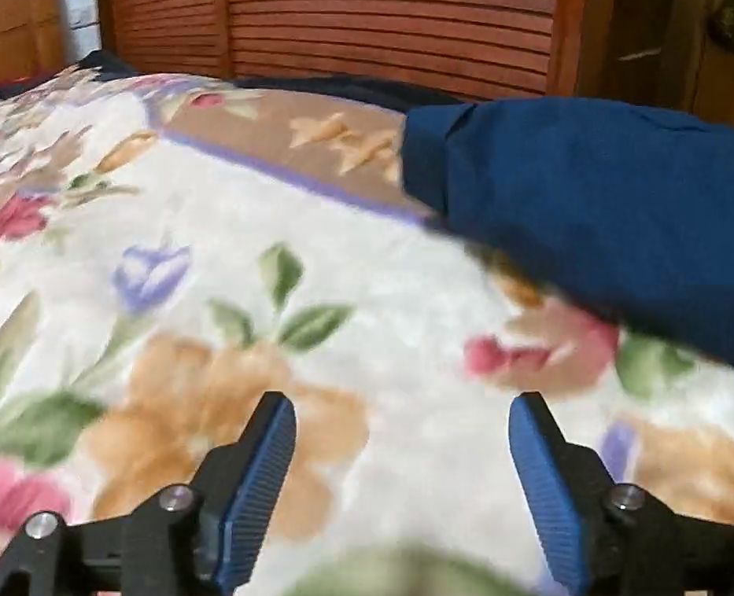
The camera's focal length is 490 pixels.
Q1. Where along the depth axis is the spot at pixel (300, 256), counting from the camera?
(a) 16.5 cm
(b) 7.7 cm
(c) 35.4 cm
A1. c

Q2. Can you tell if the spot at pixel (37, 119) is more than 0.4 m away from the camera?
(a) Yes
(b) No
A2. a

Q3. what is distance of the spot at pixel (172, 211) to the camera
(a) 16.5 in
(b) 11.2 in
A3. a

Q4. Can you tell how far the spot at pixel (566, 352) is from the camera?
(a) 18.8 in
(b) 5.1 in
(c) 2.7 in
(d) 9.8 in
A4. d

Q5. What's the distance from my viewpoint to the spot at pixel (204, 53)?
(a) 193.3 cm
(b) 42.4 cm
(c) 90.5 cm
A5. c

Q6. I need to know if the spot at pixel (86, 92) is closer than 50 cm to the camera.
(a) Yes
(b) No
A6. b

